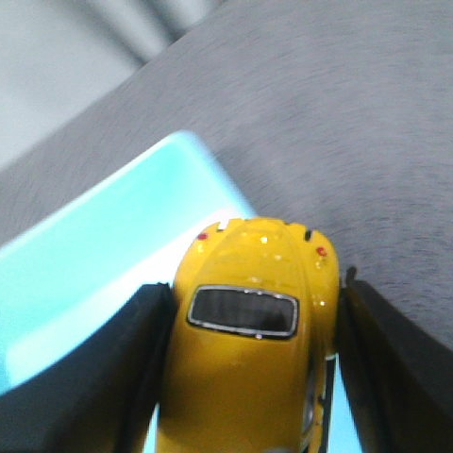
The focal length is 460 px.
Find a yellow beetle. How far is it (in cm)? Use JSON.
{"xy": [257, 285], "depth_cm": 10.7}
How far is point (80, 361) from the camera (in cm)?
8.0
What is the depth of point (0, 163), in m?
0.465
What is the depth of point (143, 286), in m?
0.112
